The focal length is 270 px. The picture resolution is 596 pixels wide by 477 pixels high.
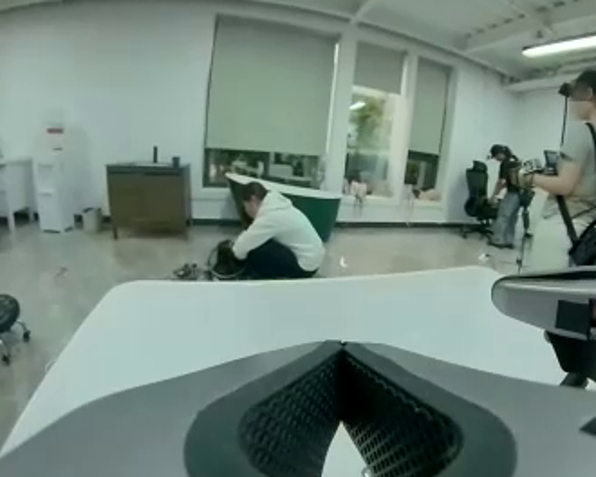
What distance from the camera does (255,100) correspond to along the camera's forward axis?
3092mm

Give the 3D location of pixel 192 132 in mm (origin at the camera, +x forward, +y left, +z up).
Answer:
(3036, 1273, 1219)

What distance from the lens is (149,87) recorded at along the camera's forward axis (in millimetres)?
2740

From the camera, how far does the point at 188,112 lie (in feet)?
9.68

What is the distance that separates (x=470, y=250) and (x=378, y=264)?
1474 mm

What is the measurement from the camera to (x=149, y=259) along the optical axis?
91.42 inches

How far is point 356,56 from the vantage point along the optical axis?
119.54 inches

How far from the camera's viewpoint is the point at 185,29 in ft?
8.48

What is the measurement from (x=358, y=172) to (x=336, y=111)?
89.2cm

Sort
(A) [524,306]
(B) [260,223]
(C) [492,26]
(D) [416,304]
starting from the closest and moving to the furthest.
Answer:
(A) [524,306] → (D) [416,304] → (B) [260,223] → (C) [492,26]

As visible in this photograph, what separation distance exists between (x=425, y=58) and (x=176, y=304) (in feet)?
13.95

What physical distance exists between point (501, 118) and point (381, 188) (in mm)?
2536

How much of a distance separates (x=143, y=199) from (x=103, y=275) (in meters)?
0.91

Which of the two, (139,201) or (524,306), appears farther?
(139,201)

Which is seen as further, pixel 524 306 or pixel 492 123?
pixel 492 123

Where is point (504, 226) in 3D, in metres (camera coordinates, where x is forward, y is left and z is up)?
(3.007, -2.713, 0.104)

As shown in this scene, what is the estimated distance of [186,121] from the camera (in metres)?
2.98

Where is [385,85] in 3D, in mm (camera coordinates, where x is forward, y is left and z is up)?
(3246, -1158, 2081)

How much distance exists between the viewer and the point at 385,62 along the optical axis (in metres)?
3.12

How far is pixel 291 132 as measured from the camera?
330.2cm

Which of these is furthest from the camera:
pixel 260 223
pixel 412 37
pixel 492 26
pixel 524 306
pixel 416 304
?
pixel 412 37

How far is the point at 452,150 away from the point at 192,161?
3668mm
